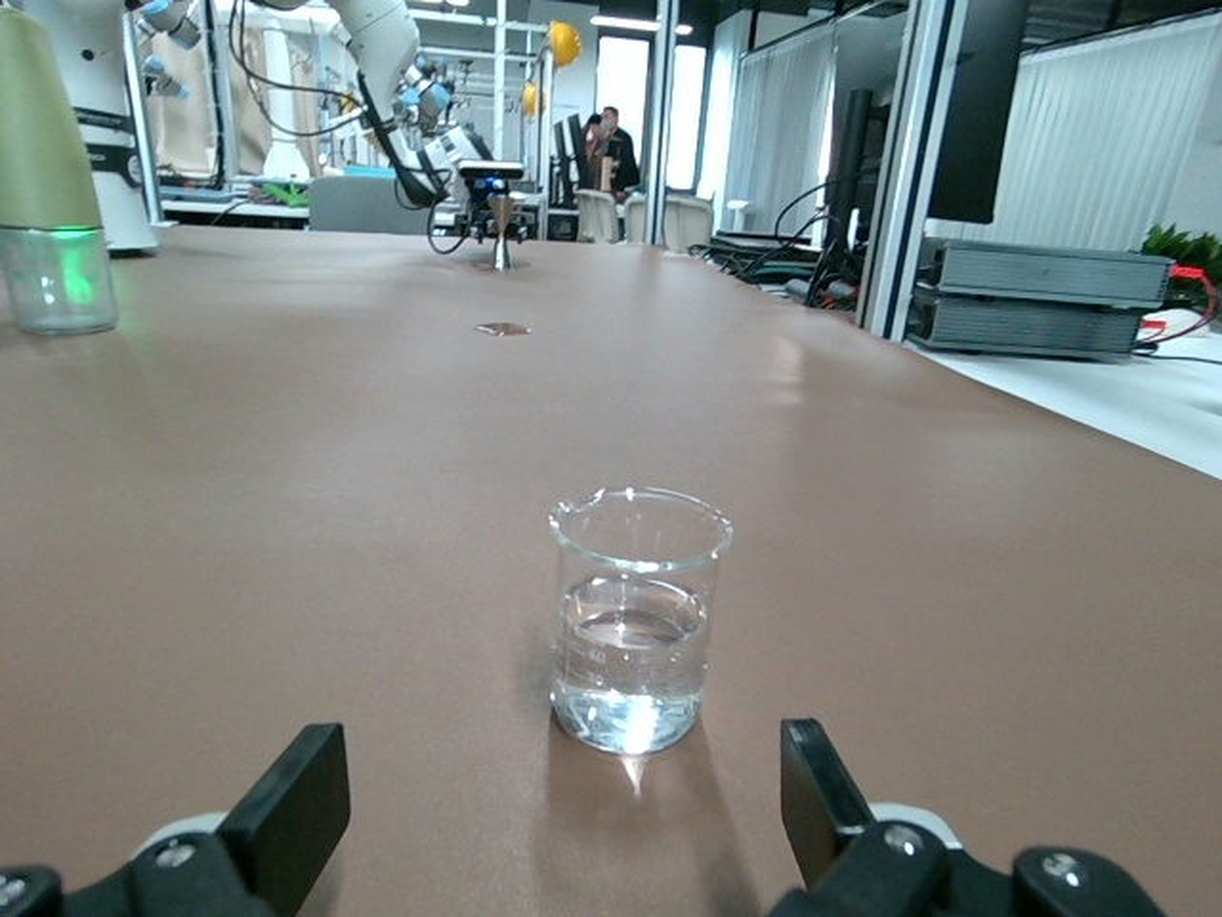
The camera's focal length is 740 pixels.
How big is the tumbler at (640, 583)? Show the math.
Actual size ≈ 7.6 cm
Edges: (640, 488), (640, 753)
Size in the image = 753 - 488 = 265 px
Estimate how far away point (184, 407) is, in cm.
45.7
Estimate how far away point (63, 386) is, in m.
0.478
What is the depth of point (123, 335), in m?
0.628
